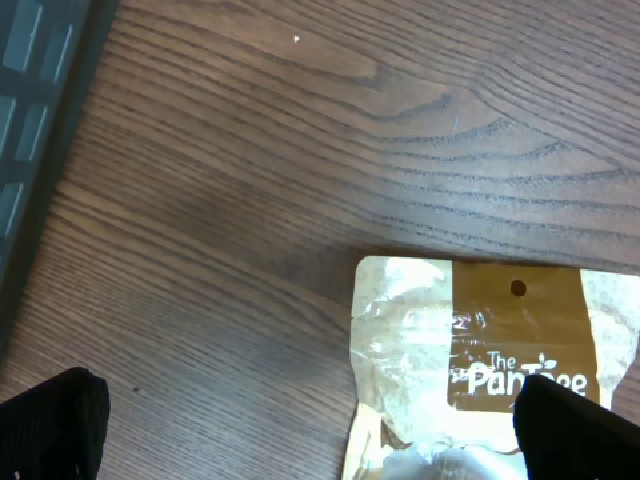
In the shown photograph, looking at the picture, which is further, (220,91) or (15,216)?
(220,91)

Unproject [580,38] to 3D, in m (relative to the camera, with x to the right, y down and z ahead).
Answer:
(0.129, -0.100, 0.217)

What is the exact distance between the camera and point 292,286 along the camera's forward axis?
0.238 m

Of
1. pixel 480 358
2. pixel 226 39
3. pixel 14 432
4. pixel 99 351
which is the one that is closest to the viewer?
pixel 14 432

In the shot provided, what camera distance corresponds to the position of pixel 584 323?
0.202 meters

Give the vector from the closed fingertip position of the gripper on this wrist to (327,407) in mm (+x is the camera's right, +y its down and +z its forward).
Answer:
(8, 61, 150)

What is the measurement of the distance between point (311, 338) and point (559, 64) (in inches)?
7.48

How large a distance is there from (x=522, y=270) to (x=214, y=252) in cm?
15.8

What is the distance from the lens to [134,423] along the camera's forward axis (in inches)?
9.93

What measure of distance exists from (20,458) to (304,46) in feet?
0.689

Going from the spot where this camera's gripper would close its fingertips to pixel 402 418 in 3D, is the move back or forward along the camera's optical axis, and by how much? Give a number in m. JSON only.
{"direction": "forward", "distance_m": 0.109}

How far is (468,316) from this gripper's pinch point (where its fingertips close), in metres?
0.119

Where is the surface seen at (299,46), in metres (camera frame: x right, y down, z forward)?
(-0.011, -0.100, 0.224)

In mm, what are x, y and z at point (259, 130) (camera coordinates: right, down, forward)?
(-32, -58, 229)

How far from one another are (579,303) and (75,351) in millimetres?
271

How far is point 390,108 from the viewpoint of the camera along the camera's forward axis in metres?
0.225

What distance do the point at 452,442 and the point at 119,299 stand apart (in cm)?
19.2

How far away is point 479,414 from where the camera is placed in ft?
0.641

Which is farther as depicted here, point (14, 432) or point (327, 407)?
point (327, 407)

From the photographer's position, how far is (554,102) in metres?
0.221

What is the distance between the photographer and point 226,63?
0.227 m

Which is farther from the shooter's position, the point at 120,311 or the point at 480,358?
the point at 120,311

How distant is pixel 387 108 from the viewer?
22.5cm

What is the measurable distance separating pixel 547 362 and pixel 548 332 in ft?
0.042

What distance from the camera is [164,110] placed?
23.1 centimetres

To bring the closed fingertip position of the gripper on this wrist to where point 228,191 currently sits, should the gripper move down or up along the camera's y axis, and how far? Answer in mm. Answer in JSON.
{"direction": "up", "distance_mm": 60}

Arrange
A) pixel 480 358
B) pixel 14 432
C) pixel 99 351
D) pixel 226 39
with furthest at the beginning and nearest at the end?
pixel 99 351, pixel 226 39, pixel 480 358, pixel 14 432
